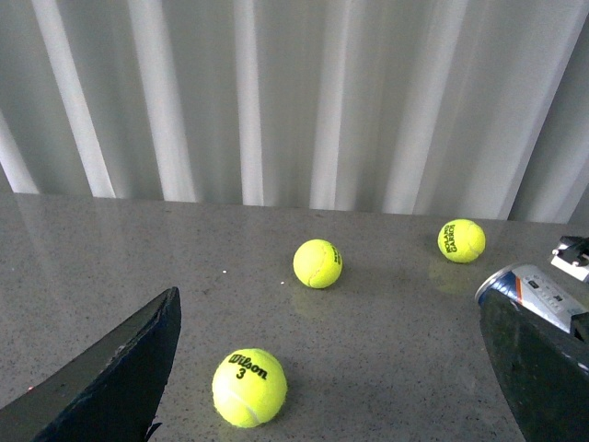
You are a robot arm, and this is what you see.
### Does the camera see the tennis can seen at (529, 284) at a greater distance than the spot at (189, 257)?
No.

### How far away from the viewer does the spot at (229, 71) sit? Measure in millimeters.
About 598 mm.

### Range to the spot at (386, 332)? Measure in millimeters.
About 452 mm.

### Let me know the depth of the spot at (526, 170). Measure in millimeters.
About 688 mm.

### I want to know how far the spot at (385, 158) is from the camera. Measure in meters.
About 0.676 m.

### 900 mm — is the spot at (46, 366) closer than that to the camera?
Yes.

